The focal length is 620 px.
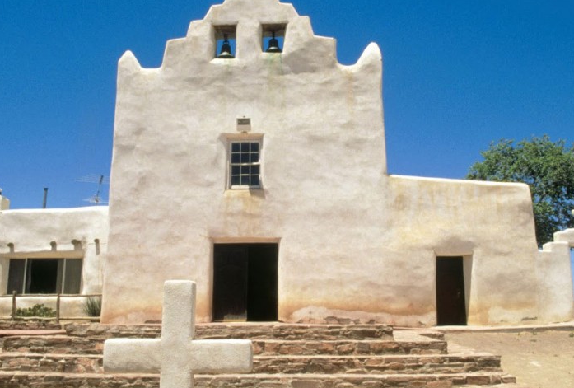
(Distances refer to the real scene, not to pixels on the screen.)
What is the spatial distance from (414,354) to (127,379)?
457cm

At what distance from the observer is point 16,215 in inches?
802

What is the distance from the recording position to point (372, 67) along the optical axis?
1506 cm

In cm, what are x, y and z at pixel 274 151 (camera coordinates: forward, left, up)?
(1472, 29, 101)

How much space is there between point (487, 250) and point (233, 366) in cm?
1062

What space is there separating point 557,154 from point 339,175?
2386 centimetres

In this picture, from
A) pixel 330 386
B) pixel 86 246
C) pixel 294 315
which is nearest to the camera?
pixel 330 386

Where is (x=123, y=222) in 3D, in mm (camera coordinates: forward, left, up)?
(14553, 3811, -666)

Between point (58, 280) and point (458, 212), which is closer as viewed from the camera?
point (458, 212)

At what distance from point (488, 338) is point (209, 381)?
7109mm

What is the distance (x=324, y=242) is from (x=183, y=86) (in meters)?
5.12

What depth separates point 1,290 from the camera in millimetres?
20070

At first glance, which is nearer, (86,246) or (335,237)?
(335,237)

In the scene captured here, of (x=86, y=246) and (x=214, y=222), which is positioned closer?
(x=214, y=222)

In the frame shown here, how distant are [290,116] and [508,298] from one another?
270 inches

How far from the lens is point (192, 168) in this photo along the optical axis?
14693mm

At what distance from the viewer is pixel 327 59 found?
49.5 ft

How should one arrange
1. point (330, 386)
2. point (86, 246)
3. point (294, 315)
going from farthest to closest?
point (86, 246), point (294, 315), point (330, 386)

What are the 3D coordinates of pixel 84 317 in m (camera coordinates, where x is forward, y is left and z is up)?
(18.29, 5.89, -3.59)

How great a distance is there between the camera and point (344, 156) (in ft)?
48.0

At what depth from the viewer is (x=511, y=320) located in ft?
47.9

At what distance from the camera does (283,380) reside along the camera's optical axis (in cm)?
942

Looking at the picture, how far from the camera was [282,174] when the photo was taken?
14.6 metres
